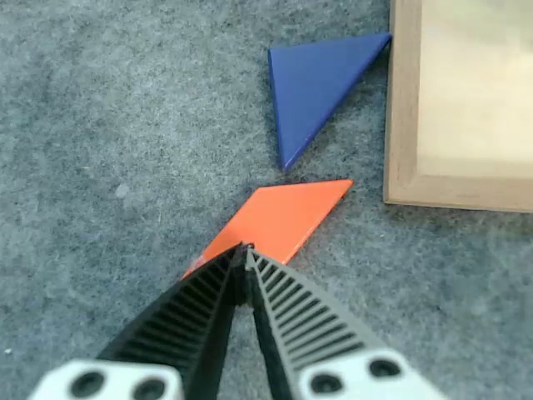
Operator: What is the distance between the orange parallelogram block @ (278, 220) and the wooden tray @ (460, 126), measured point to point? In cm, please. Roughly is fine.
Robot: Approximately 7 cm
